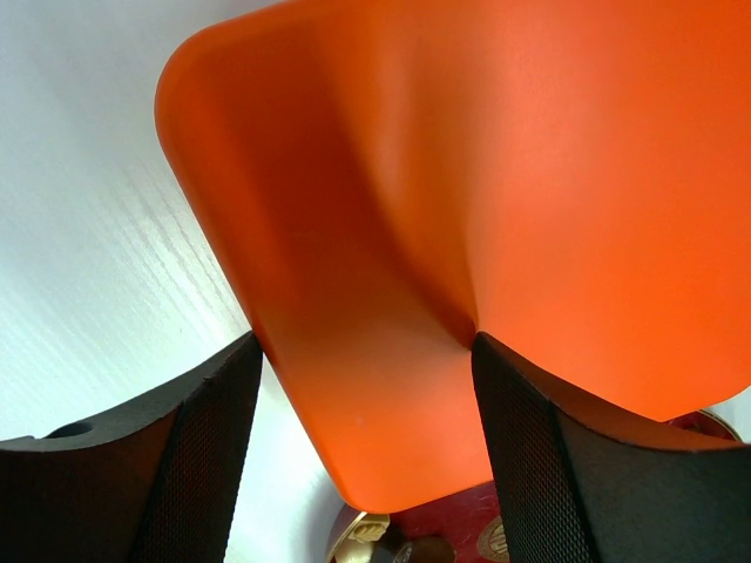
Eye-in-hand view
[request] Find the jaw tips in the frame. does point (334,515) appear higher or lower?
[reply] Point (334,515) is lower in the frame.
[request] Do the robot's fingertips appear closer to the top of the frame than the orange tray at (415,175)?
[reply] No.
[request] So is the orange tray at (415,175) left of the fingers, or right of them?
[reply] Easy: right.
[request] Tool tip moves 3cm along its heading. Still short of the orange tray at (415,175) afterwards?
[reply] no
